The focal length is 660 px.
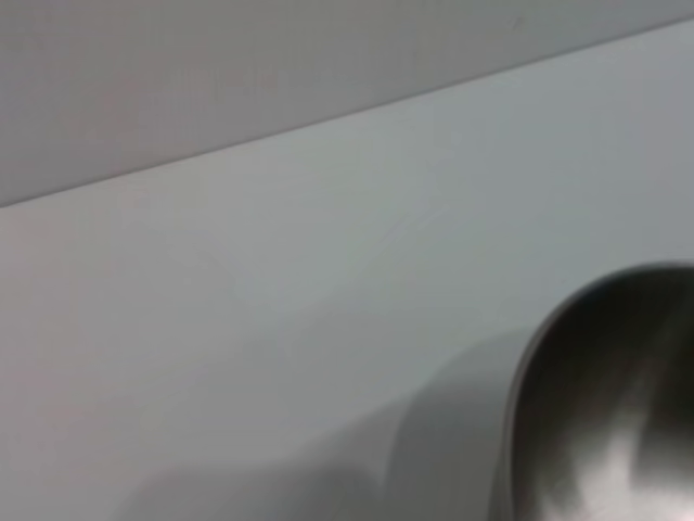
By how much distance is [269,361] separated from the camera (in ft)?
1.113

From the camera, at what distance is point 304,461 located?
308 millimetres

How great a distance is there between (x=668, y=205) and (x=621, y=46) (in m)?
0.177

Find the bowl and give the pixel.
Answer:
[606,413]

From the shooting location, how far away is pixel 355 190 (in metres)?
0.420

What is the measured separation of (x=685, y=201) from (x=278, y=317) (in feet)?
0.900

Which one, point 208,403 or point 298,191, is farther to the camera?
point 298,191

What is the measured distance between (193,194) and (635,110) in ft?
1.065

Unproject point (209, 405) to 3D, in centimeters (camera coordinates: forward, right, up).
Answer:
(32.2, -6.3, -6.9)

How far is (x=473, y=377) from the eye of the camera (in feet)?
1.116

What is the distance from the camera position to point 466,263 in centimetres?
38.8

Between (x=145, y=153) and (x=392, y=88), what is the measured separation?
0.171m

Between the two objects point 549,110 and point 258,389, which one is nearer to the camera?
point 258,389

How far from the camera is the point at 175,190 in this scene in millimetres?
406

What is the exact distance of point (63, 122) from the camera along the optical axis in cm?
35.1

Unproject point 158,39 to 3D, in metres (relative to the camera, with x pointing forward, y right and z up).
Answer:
(0.339, -0.092, 0.114)

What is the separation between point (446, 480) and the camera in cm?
30.6
